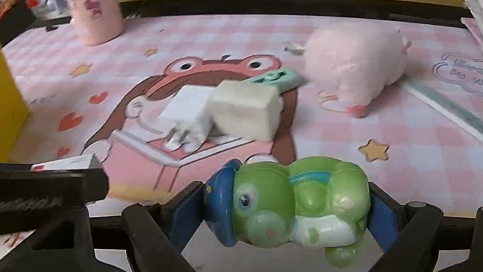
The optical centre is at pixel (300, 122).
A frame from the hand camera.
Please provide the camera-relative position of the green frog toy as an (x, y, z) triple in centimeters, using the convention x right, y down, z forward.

(1.2, 3.5, 12.2)

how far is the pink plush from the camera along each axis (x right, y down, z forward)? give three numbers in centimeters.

(6.1, -4.3, 27.7)

